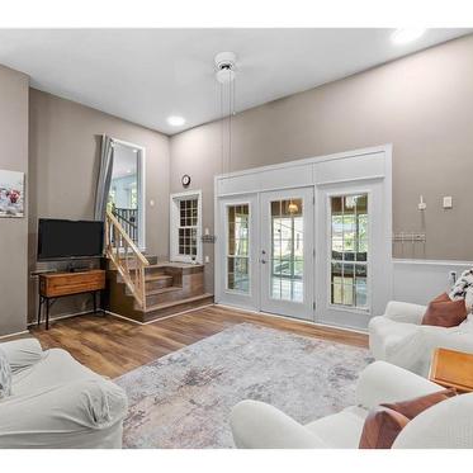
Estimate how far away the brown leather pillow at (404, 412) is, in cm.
83.3
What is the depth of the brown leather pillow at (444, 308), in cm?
222.7
